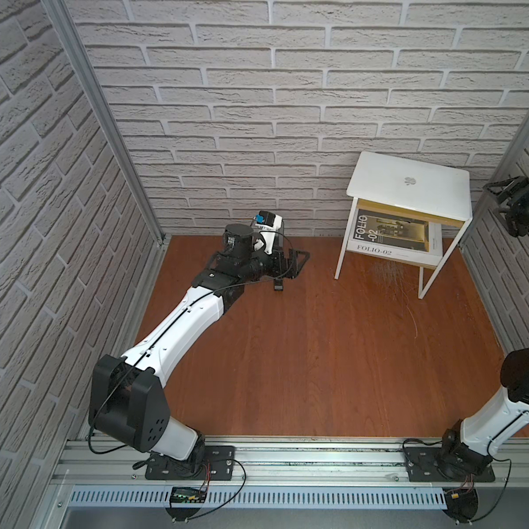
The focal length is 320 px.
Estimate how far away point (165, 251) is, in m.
1.19
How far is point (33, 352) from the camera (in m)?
0.67
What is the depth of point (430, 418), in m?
0.83
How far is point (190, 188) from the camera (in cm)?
110.8
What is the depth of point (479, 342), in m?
0.97
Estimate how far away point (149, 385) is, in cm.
41.7
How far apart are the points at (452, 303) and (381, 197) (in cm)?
48.7
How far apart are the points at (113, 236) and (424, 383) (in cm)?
99.8
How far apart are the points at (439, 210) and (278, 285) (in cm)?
54.8
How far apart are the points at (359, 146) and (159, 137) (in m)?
0.60
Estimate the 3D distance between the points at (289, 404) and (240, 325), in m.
0.28
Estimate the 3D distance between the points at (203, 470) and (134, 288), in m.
0.64
